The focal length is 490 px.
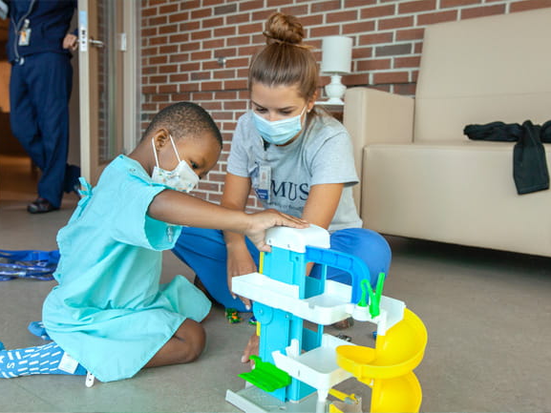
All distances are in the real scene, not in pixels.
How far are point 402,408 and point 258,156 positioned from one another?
0.80 metres

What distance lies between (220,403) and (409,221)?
1287mm

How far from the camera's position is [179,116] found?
41.7 inches

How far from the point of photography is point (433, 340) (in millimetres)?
1204

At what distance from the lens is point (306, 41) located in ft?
8.96

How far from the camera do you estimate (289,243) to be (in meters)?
0.77

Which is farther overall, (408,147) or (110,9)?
(110,9)

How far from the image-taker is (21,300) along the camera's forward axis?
139 cm

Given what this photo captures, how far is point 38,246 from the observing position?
6.82 ft

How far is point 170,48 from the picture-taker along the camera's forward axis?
11.2ft

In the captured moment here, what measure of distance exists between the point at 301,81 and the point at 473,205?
1000mm

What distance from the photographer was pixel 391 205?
198 centimetres

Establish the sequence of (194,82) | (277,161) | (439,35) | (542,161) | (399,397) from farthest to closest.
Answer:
1. (194,82)
2. (439,35)
3. (542,161)
4. (277,161)
5. (399,397)

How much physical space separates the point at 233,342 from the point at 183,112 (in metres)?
0.55

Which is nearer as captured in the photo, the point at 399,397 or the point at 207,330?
the point at 399,397

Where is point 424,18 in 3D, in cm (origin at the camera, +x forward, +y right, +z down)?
(242, 74, -93)

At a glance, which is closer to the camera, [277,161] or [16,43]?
[277,161]

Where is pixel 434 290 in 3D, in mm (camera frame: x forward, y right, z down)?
(1630, 532, 280)

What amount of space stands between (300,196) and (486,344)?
0.59m

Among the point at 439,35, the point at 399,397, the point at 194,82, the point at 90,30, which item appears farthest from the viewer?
the point at 194,82

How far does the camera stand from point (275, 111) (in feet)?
3.70

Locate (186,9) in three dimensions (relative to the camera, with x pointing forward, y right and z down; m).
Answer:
(3.29, -0.60, -1.34)

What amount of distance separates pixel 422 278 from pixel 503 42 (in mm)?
1113
